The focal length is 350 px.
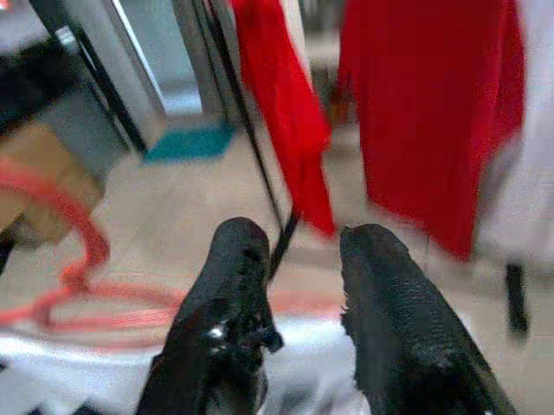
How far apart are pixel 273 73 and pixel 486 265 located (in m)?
0.753

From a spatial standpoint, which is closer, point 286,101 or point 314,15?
point 286,101

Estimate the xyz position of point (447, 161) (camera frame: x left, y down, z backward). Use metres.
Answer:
(-0.320, -0.081, -0.643)

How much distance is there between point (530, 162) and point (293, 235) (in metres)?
0.713

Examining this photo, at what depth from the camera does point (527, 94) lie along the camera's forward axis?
1.866 ft

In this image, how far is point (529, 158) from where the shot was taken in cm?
62.9

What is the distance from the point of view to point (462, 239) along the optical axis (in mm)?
782

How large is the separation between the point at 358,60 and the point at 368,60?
0.035 meters

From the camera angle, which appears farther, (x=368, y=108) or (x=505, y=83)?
(x=368, y=108)

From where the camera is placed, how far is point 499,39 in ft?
1.558

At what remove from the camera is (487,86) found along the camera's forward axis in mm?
511

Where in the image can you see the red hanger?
(97,249)

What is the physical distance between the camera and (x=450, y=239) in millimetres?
801

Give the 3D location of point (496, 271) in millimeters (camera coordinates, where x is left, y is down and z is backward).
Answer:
(-582, 176, -908)

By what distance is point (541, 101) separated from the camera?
559 mm

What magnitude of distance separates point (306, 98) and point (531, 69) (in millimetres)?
362

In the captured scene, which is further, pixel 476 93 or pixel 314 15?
pixel 314 15

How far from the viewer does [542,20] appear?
1.654 ft
